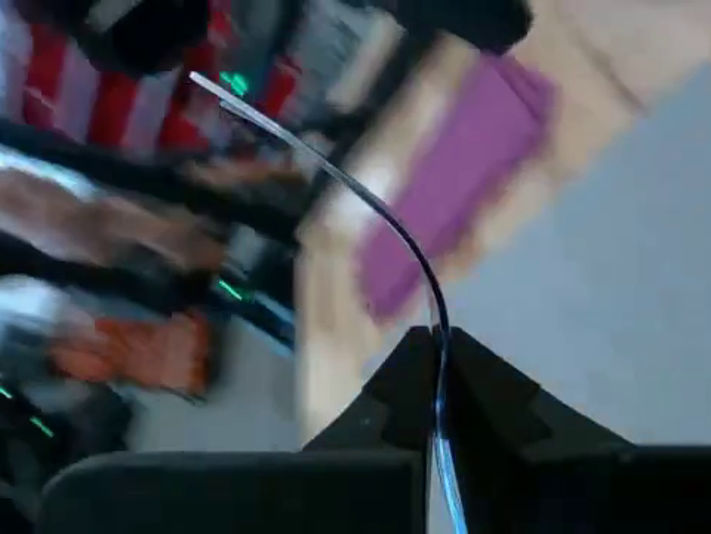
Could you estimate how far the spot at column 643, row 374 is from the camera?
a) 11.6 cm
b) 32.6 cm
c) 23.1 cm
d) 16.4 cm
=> c
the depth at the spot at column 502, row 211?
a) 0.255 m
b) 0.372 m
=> b
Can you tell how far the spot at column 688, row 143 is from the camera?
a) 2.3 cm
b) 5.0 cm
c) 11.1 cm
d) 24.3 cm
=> d
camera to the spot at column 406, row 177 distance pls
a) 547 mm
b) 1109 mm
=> a
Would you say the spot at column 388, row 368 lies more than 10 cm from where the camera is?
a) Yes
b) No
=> b
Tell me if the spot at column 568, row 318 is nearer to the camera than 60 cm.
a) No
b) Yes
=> b
